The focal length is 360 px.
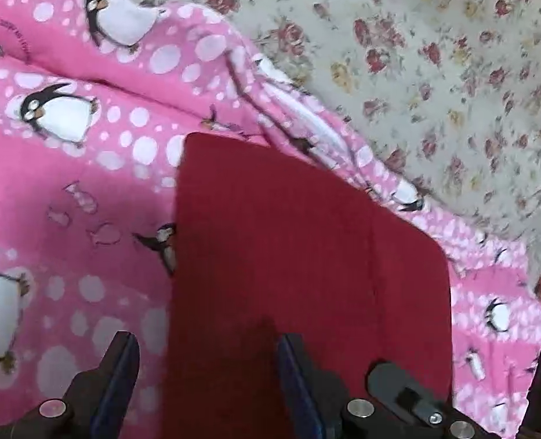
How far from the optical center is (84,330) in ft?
0.438

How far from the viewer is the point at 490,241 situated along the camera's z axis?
0.455m

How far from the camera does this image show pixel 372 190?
32.8 centimetres

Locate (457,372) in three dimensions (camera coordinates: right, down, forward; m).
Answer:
(0.206, 0.154, 0.317)

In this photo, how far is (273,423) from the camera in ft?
0.417

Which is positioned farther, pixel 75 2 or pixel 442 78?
pixel 442 78

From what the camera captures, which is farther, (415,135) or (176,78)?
(415,135)

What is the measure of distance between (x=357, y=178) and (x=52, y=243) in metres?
0.256

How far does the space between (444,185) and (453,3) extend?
21.1cm

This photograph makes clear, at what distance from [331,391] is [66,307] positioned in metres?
0.116

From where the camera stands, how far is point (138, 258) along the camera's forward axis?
0.175 m

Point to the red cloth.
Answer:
[302,299]

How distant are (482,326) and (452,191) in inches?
7.33

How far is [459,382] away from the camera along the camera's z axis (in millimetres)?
309

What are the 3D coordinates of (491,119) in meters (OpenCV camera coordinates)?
(0.304, -0.138, 0.404)

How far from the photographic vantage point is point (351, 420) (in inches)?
2.85

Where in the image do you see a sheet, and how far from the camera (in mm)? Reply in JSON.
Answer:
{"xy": [431, 51], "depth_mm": 336}

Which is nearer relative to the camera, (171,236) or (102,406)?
(102,406)

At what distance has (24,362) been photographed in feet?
0.356
